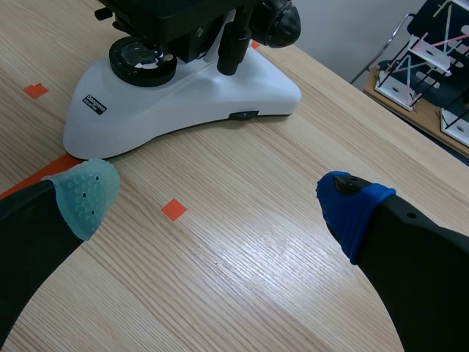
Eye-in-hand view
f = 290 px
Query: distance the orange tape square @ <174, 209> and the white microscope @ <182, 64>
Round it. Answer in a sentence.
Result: A straight line from the orange tape square @ <174, 209> to the white microscope @ <182, 64> would be 6 inches long.
